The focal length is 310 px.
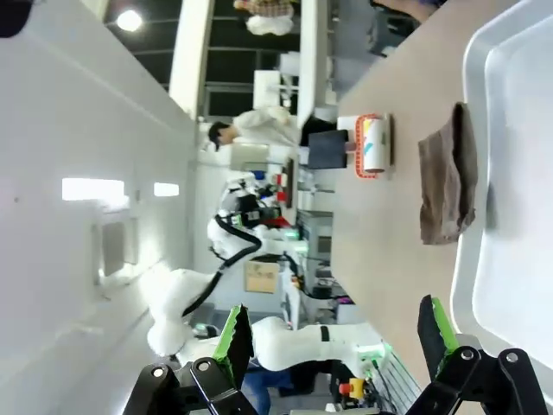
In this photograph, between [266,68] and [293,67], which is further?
[266,68]

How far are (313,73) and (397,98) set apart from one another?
4.259 ft

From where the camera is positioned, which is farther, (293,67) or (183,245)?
(183,245)

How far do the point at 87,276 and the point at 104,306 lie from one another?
0.426 m

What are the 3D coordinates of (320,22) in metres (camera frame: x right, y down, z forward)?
(0.297, -1.174, 1.639)

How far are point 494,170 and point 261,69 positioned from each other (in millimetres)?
5842

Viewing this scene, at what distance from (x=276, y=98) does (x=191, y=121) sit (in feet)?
5.229

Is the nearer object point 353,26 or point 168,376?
point 168,376

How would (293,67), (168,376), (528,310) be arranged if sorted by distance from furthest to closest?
(293,67)
(528,310)
(168,376)

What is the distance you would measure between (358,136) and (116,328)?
3113 millimetres

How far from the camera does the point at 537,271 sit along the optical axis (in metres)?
0.216

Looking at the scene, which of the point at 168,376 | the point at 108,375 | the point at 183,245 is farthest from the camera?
the point at 183,245

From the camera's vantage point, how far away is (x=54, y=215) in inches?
77.44

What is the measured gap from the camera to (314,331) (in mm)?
886

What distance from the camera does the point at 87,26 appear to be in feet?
6.694

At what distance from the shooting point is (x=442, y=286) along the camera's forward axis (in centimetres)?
38.8

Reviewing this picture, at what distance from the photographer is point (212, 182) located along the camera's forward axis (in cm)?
537.4

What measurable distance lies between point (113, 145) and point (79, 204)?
817mm

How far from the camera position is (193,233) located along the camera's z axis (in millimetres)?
5437

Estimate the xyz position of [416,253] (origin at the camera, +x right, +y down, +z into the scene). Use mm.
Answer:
(236, 60, 474)

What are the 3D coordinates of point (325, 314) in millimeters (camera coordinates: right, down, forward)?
(432, 785, 2443)

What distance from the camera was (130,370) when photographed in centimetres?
297.9

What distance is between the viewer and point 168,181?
14.691 feet
